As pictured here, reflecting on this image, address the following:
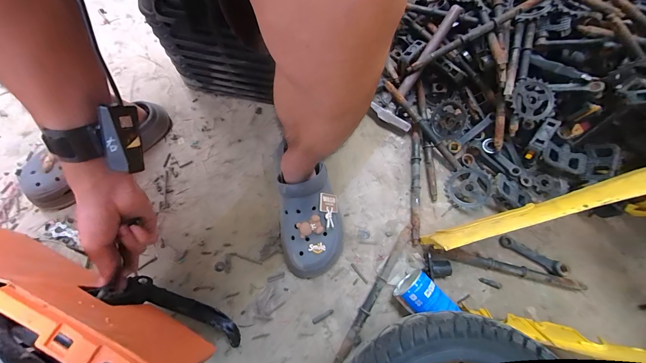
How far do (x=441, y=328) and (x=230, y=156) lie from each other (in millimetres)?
471

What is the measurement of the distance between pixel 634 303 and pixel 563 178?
25.7cm

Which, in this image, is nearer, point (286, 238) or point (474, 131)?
point (286, 238)

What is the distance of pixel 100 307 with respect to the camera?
30.9cm

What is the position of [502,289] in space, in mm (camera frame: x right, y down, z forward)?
(332, 201, 511)

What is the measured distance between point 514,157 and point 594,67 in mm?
207

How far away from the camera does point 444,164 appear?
0.589 meters

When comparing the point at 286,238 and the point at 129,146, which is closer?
the point at 129,146

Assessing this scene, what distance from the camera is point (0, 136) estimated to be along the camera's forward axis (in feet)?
1.861

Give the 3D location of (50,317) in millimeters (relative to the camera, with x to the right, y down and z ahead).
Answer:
(-244, 122, 247)

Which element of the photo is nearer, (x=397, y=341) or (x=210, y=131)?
(x=397, y=341)

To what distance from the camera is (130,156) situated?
11.35 inches

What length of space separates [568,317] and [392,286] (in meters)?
0.329

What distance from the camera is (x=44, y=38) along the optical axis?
0.786 feet

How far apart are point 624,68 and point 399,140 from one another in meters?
0.409

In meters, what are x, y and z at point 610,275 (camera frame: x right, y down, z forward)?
(0.552, 0.180, 0.529)

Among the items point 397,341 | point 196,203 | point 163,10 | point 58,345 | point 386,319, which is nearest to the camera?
point 58,345

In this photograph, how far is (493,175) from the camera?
55.5 centimetres

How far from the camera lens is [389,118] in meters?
0.598

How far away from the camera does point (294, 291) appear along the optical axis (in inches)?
19.52

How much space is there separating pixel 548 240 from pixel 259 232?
565 mm

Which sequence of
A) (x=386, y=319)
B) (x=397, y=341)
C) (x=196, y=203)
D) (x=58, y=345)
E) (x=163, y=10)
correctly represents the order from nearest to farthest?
1. (x=58, y=345)
2. (x=397, y=341)
3. (x=163, y=10)
4. (x=386, y=319)
5. (x=196, y=203)

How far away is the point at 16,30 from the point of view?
0.751ft
